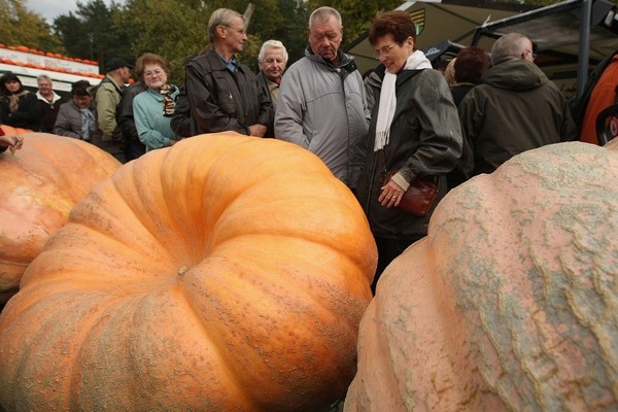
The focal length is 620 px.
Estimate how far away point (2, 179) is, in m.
2.158
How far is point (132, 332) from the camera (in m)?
1.588
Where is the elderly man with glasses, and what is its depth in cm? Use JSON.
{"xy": [511, 108], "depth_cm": 270.3}
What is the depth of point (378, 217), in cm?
240.3
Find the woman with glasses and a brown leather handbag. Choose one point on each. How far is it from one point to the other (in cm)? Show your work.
Woman with glasses: pixel (405, 135), depth ≈ 235.3 cm
Brown leather handbag: pixel (416, 196), depth ≈ 226.1 cm
Offset in the image plane ≈ 23.5 cm
Depth offset = 235.3 - 226.1 = 9.2 cm
Straight-line distance = sqrt(offset in the image plane^2 + depth offset^2) = sqrt(23.5^2 + 9.2^2) = 25.2 cm
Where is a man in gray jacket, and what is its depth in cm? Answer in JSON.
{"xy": [324, 99], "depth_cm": 264.6}
